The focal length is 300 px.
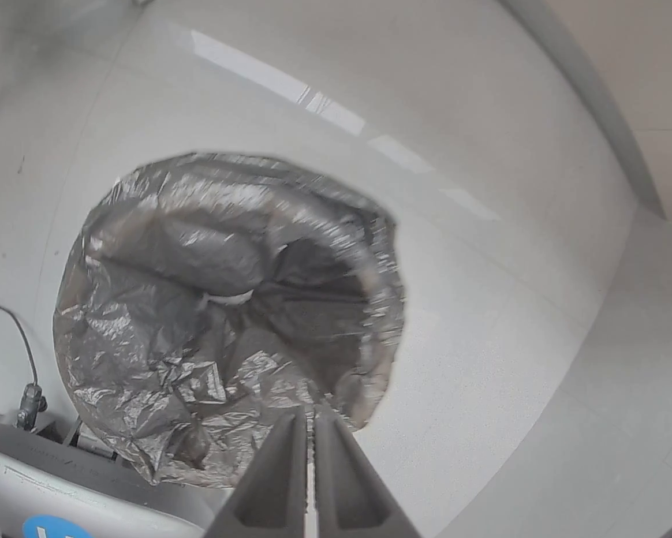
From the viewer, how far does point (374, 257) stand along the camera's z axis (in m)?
0.189

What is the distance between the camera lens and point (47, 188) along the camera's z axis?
0.939 feet

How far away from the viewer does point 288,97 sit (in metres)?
0.361

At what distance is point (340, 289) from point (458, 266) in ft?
1.246

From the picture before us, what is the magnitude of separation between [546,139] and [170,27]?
692 millimetres

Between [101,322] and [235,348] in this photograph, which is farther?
[235,348]

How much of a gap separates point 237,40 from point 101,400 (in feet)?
1.393

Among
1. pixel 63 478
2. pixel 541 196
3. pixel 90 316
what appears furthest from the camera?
pixel 541 196

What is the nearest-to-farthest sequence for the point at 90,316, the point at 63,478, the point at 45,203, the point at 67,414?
the point at 90,316
the point at 63,478
the point at 45,203
the point at 67,414

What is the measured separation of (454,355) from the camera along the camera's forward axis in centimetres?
58.8

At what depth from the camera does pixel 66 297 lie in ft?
0.427

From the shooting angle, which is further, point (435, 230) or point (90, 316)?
point (435, 230)

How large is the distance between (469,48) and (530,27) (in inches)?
7.59

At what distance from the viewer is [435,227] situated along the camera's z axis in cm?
48.6

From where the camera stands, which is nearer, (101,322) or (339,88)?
(101,322)

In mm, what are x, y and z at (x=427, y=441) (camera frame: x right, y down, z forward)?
(222, 404, 646)

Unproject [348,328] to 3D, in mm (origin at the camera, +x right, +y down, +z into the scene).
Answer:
(10, 43, 219)

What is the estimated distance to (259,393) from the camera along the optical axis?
0.734 ft

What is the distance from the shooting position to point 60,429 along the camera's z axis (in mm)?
347

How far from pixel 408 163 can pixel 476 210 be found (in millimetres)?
162

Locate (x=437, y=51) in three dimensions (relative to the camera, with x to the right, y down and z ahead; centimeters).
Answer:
(17.1, -34.4, 40.2)

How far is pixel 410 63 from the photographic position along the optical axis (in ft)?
1.299

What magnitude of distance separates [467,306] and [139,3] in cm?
72.9
